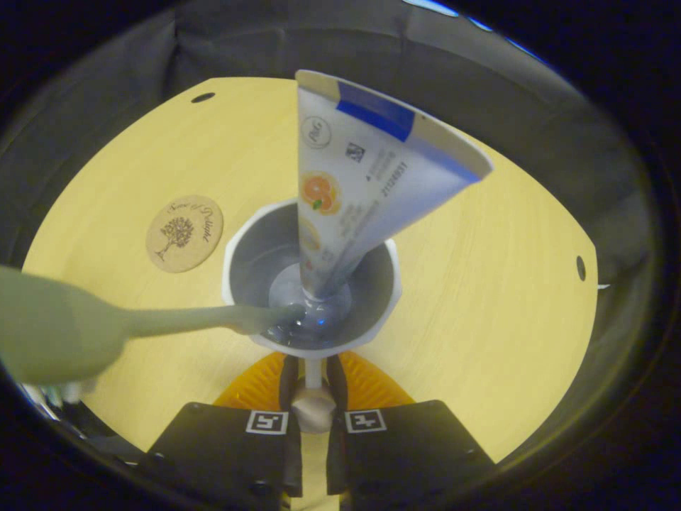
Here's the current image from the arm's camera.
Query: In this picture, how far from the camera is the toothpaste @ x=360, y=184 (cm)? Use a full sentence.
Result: The camera sees the toothpaste @ x=360, y=184 at a depth of 5.6 centimetres.
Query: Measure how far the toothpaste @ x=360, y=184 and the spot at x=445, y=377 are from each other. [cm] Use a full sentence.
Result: The Euclidean distance from the toothpaste @ x=360, y=184 to the spot at x=445, y=377 measures 20.1 centimetres.
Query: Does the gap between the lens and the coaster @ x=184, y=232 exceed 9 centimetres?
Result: yep
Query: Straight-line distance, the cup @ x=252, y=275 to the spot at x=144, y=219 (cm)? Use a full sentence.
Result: Measured point to point, the cup @ x=252, y=275 and the spot at x=144, y=219 are 20.8 centimetres apart.
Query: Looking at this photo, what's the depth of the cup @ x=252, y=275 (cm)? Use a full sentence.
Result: The camera sees the cup @ x=252, y=275 at a depth of 11.4 centimetres.
